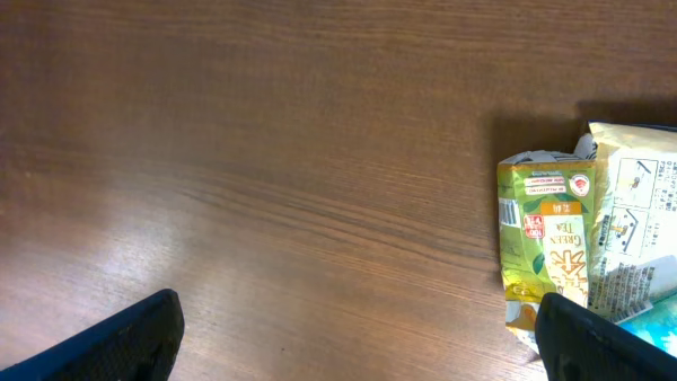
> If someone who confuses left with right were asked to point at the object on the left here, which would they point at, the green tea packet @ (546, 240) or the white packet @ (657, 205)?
the white packet
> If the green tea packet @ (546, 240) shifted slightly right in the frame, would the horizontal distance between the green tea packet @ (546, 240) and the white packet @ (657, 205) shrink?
yes
